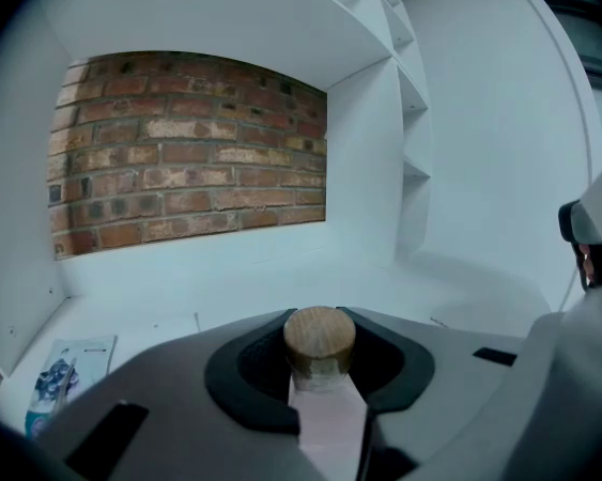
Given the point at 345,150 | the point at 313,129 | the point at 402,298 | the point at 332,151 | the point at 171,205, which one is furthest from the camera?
the point at 313,129

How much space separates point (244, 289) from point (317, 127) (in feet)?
1.764

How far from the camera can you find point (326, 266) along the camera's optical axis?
0.369 meters

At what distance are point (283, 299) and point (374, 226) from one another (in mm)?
257

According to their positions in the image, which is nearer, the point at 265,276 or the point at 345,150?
the point at 265,276

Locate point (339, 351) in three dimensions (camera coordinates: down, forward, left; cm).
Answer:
(4.7, 6.0, -1.6)

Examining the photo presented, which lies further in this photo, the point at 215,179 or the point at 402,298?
the point at 215,179

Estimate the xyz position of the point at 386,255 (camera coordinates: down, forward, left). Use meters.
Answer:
(0.037, 0.337, -0.194)

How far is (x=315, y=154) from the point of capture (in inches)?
19.85

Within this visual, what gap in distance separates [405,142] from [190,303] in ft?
2.432

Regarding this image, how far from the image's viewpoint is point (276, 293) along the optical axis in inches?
10.58

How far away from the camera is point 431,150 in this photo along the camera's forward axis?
0.392m

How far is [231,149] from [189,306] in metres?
0.361

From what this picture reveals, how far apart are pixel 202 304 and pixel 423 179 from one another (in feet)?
2.205

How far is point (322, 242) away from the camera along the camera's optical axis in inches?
19.90

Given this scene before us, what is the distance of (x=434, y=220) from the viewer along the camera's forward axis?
44.0cm

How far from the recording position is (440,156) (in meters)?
0.381

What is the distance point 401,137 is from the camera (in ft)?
0.850

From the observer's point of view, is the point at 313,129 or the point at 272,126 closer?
the point at 272,126

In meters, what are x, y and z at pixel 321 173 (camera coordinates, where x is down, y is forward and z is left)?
(-0.235, 0.535, -0.070)

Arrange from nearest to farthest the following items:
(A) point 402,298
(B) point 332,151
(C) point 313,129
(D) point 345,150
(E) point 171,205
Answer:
(A) point 402,298 → (E) point 171,205 → (D) point 345,150 → (B) point 332,151 → (C) point 313,129

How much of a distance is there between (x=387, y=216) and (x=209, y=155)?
0.439 meters

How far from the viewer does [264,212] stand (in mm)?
451
